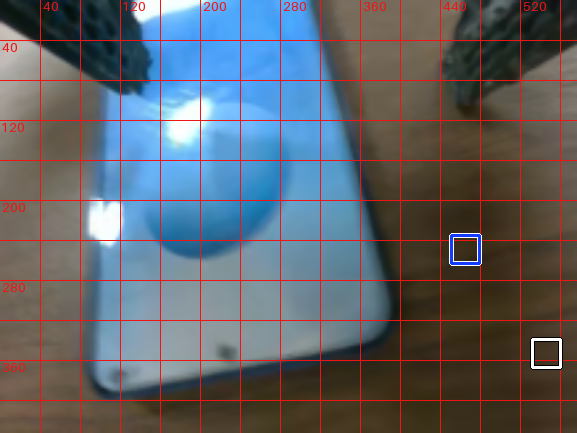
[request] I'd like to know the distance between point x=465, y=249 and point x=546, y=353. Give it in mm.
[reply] Around 25 mm
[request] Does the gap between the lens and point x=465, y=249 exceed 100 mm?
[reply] No
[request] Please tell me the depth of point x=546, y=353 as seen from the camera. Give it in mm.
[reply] Around 75 mm
